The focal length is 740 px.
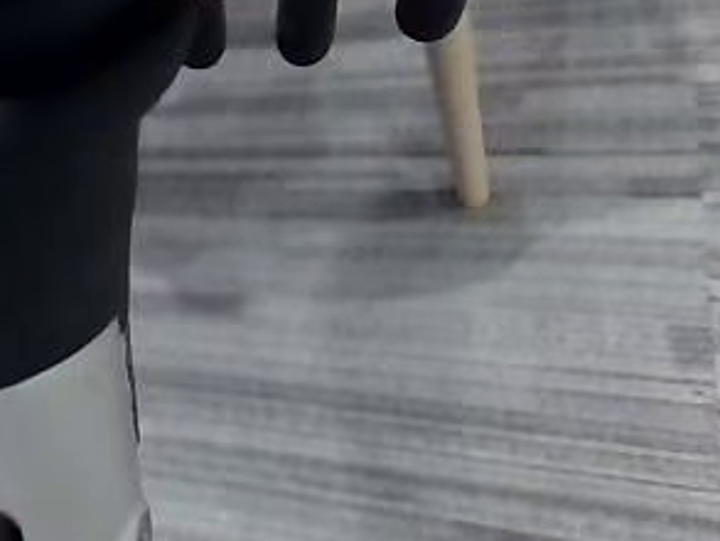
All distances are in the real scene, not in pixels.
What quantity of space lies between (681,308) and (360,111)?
31.7 centimetres

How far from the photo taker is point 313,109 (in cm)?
74.4

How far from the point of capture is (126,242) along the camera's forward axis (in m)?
0.07

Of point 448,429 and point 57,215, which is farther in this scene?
point 448,429

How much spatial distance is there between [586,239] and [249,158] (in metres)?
0.31

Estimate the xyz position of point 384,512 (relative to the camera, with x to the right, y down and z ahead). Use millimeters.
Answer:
(16, 194, 642)

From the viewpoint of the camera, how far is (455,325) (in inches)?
26.43

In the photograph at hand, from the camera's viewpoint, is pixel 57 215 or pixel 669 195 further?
pixel 669 195

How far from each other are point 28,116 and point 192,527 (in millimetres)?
658

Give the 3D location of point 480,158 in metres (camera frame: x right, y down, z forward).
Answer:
(0.095, -0.092, 0.632)

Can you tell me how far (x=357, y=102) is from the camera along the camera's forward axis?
73.8cm

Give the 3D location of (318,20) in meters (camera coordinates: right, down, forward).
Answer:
(-0.010, -0.062, 0.181)

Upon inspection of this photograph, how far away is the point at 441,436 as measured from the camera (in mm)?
652

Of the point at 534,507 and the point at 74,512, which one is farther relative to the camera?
the point at 534,507

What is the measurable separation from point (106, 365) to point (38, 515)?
16 millimetres

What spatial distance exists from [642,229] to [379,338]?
0.23 m

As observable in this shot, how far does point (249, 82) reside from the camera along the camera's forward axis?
2.510ft

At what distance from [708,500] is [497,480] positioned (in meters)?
0.14

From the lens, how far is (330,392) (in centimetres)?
67.0

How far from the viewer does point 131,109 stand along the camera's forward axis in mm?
61

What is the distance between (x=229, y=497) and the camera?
0.66 m
